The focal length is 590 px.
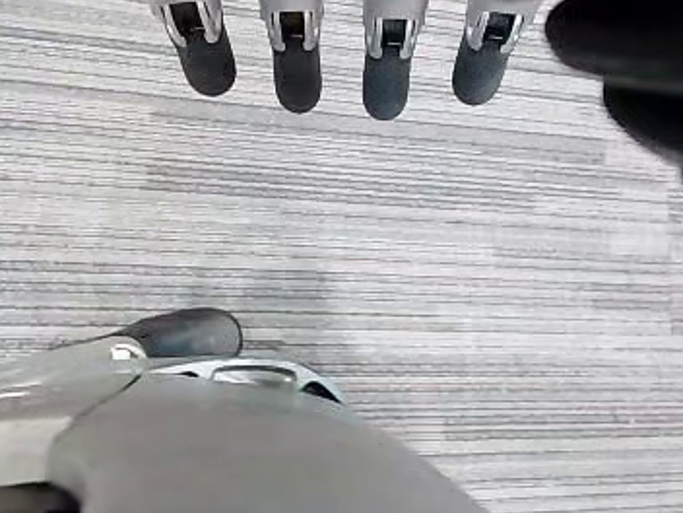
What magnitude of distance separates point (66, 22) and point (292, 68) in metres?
0.507

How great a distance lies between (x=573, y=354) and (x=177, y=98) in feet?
1.651

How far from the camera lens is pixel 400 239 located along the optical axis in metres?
0.621

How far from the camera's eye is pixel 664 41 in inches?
2.47

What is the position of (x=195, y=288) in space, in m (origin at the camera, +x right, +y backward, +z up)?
(-0.141, -0.577, -0.031)

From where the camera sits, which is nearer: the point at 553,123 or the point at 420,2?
the point at 420,2

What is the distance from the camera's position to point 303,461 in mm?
130

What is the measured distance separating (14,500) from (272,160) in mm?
505

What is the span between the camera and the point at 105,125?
0.572m

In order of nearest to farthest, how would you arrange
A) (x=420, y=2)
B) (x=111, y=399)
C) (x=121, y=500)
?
1. (x=121, y=500)
2. (x=420, y=2)
3. (x=111, y=399)

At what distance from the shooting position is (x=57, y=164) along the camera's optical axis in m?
0.562

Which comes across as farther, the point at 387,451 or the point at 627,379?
the point at 627,379

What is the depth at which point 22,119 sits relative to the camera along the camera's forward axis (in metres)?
0.560

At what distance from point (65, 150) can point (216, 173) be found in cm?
13.9

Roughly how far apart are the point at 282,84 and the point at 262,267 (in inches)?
16.83

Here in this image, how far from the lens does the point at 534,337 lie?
0.645 meters

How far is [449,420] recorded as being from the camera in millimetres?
618

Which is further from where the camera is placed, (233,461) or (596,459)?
(596,459)

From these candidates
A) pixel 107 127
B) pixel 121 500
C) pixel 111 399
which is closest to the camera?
pixel 121 500

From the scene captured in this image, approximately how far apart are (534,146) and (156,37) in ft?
1.378

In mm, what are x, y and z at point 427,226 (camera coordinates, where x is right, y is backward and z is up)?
(94, -628, 33)

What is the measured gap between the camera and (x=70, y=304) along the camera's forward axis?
1.830 ft

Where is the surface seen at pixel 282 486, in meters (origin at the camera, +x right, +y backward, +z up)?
(-0.012, -0.120, -0.046)
